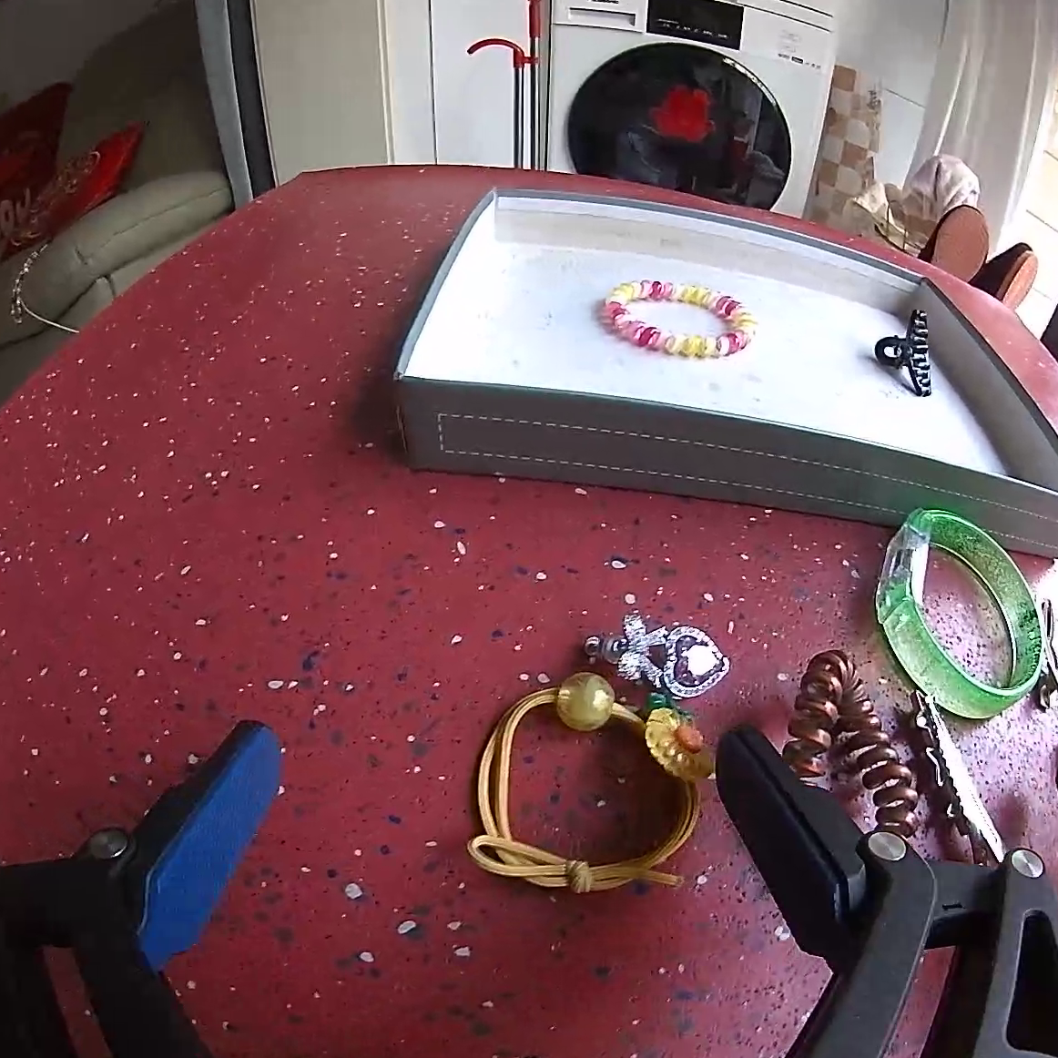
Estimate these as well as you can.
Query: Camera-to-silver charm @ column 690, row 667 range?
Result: 13.1 centimeters
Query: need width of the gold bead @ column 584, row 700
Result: 1.4 centimeters
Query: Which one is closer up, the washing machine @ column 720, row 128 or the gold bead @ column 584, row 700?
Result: the gold bead
